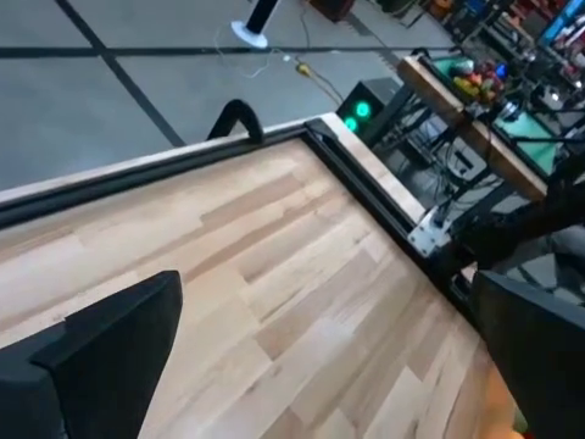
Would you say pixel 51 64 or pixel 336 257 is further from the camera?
pixel 51 64

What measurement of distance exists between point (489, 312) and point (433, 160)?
108.04 inches

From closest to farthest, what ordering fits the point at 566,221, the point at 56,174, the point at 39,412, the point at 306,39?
the point at 39,412 < the point at 566,221 < the point at 56,174 < the point at 306,39

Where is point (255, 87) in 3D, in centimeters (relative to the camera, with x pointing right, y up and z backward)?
(-24.2, 86.0, -257.9)

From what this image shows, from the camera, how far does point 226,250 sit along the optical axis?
0.52 meters

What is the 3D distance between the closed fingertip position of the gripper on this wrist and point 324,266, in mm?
493

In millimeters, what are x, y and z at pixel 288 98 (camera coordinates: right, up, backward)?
(-29, 832, -2722)

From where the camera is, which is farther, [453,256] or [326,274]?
[453,256]

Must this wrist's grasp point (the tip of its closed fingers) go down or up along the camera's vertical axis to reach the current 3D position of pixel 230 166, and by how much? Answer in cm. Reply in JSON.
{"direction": "up", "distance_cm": 10.3}

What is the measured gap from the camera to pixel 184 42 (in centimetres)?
247.7

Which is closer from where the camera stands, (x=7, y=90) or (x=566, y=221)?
(x=566, y=221)

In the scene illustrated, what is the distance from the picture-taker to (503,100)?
1556mm

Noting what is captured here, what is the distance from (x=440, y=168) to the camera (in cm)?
272.1

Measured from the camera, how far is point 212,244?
513 mm

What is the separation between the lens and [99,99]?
1.81m

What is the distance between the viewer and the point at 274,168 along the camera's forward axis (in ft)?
2.23

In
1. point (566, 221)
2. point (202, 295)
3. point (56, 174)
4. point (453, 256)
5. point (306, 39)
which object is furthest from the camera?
point (306, 39)

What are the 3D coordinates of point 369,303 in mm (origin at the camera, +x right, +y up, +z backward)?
(118, -128, -601)

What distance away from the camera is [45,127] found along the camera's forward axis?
157.5 centimetres

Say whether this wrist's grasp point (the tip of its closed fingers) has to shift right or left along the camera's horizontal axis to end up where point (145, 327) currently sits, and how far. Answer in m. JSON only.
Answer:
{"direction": "left", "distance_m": 0.043}

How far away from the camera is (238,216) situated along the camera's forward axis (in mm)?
568

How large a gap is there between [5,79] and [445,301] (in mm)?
1857

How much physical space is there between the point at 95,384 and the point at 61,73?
6.935 ft

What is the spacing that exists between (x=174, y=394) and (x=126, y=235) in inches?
7.29

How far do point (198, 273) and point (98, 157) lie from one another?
1.36m

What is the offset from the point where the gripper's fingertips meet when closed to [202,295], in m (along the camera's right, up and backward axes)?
(-0.115, -0.069, -0.352)

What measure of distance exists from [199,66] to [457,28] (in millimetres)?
3474
